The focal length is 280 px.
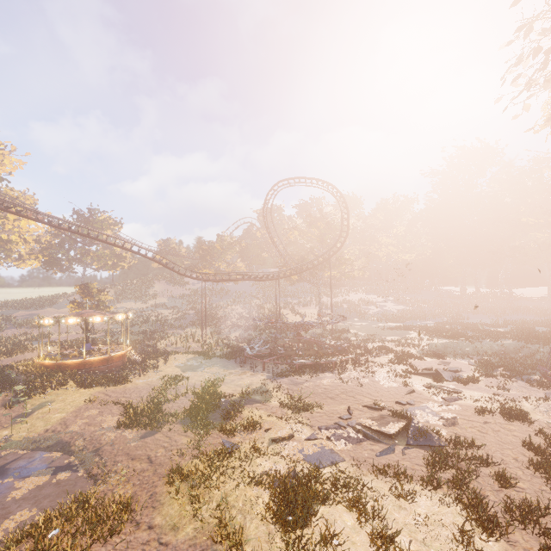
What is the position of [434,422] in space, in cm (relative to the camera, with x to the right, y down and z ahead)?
(834, 771, 1447)

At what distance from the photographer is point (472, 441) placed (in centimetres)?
1231

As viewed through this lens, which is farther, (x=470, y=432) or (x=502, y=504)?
(x=470, y=432)

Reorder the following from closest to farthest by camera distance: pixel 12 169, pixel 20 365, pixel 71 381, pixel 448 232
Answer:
pixel 71 381 < pixel 20 365 < pixel 12 169 < pixel 448 232

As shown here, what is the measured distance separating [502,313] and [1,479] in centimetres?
7113

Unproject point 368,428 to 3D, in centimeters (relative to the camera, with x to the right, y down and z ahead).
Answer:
(471, 778, 1402)

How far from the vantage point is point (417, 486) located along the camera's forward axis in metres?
9.83

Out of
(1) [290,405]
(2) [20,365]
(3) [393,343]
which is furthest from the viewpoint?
(3) [393,343]

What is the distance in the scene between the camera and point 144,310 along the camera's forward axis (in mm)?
56531

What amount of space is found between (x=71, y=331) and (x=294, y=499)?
4660 cm

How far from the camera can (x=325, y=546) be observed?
23.1ft

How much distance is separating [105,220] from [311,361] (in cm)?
5725

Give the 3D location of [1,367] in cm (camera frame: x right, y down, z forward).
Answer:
(-2524, 844, 2536)

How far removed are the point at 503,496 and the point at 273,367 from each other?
17.9m

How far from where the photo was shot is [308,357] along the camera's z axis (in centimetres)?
2508

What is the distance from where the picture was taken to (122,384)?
21312mm

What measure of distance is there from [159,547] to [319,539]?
4.42 meters

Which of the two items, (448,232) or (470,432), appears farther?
(448,232)

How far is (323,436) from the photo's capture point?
43.9 feet

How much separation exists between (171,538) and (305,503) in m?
3.98

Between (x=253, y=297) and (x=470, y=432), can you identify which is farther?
(x=253, y=297)

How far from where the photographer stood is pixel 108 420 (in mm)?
15195

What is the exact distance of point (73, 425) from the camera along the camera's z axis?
582 inches
